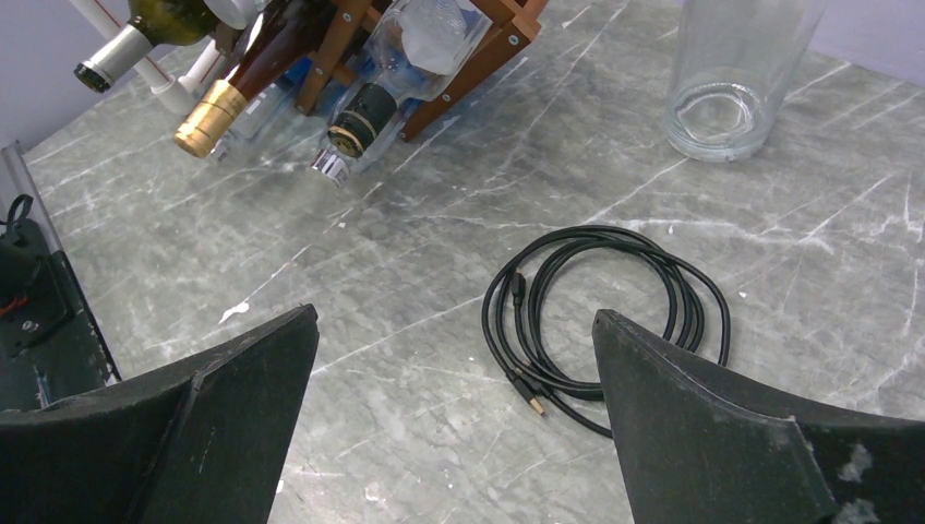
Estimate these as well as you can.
Of the wine bottle at pixel (175, 24) and the gold cap at pixel (223, 103), which is a longer way from the camera? Reply in plain English.
The wine bottle, I'd say.
How long do you think the gold cap at pixel (223, 103) is? Roughly is fine. Reply in plain English.
I'd put the gold cap at pixel (223, 103) at 3 inches.
Estimate the distance that separates the wine bottle at pixel (175, 24) and the gold cap at pixel (223, 103). Roughly is fine. Reply in plain English.
About 6 inches, straight-line.
